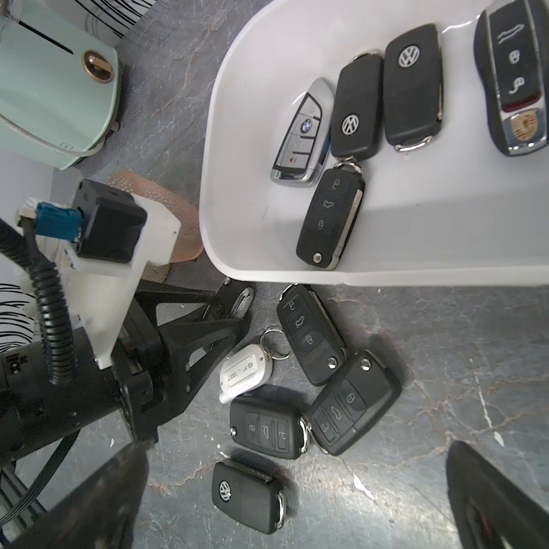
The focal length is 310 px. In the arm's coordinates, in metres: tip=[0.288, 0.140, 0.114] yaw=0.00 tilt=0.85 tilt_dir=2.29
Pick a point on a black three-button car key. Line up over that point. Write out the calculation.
Black three-button car key: pixel (268, 426)
Spot straight below the gripper: (409, 389)
Gap right in the image ≈ -0.094 m
Gap up in the image ≈ -0.033 m
Image right, in the arm's axes = (cos(yaw), sin(yaw)) = (cos(0.00), sin(0.00)) = (1.000, 0.000)
Image up, in the arm's axes = (-sin(yaw), cos(yaw)) = (0.000, 1.000)
Move = gap right × image right + gap up × image up = -0.094 × (1.000, 0.000) + (-0.033) × (0.000, 1.000) = (-0.094, -0.033) m
Target = tip + move = (0.288, 0.140) + (-0.094, -0.033) = (0.194, 0.107) m
Distance to move = √((-0.094)² + (-0.033)²) = 0.100 m
Lined up to begin with (within 0.02 m)? 0.100 ≥ 0.02, so no
